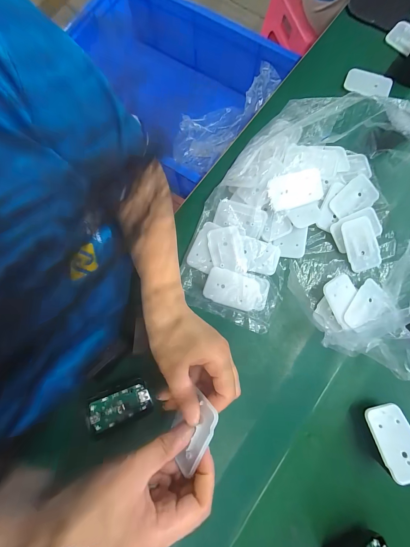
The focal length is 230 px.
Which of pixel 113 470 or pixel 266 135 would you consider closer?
pixel 113 470

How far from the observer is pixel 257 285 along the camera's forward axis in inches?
12.14

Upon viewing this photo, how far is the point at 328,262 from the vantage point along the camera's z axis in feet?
1.054

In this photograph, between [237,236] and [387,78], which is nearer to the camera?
[237,236]

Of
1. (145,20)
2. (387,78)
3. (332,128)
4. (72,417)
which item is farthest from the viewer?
(145,20)

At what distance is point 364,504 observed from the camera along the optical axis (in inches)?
10.77

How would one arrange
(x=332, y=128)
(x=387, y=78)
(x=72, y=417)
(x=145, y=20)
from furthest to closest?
1. (x=145, y=20)
2. (x=387, y=78)
3. (x=332, y=128)
4. (x=72, y=417)

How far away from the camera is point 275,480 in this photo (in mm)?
283

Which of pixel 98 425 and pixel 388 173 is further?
pixel 388 173

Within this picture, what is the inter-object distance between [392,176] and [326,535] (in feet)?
1.479

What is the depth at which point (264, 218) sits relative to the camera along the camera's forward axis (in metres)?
0.322

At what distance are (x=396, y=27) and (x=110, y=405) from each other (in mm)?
710

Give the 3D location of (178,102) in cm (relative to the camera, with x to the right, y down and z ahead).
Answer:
(-9.5, -60.1, 82.4)

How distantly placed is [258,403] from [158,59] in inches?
37.05

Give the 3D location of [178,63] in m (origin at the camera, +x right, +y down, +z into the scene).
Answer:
(-0.080, -0.630, 0.706)

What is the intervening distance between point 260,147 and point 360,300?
24.9cm

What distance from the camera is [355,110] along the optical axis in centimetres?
28.9

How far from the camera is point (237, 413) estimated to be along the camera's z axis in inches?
12.02

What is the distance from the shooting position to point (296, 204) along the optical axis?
0.316 metres

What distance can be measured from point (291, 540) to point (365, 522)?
85 millimetres

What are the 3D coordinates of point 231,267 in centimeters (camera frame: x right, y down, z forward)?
(3.6, -0.8, 31.3)

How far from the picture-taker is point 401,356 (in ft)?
0.850

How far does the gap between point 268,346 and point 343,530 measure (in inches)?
8.40
